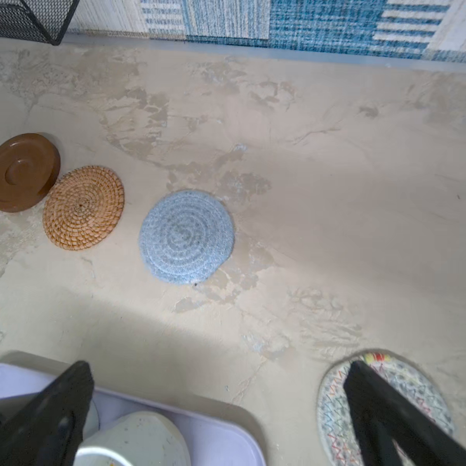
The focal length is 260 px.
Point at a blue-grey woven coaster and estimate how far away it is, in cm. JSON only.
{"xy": [185, 241], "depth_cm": 29.4}
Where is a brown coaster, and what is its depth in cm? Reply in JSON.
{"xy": [22, 167], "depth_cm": 36.1}
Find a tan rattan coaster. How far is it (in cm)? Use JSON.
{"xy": [84, 204], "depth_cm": 33.0}
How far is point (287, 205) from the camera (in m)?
0.297
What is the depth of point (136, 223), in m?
0.318
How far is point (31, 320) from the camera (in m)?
0.297
